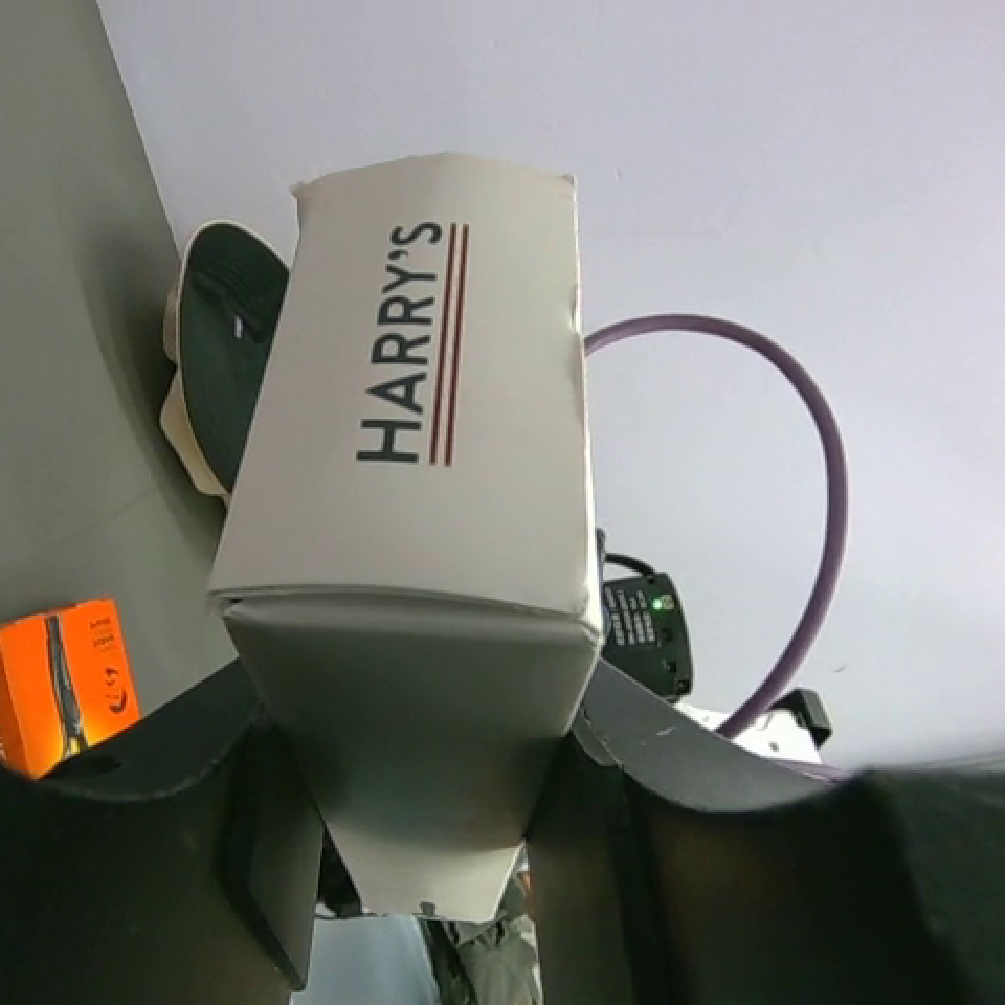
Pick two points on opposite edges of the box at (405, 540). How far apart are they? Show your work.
Actual size ≈ 3.4 cm
Edge pixels: (218, 552), (594, 529)
Size in pixels = √((594 - 218)² + (552 - 529)²) = 377 px
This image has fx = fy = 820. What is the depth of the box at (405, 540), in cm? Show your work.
Depth = focal length · actual size / size in pixels = 820 · 3.4 / 377 = 7.4 cm
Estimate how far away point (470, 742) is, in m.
0.089
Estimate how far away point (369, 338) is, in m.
0.088
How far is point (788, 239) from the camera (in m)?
0.713
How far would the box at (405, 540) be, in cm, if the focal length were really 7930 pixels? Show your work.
Depth = focal length · actual size / size in pixels = 7930 · 3.4 / 377 = 71.5 cm
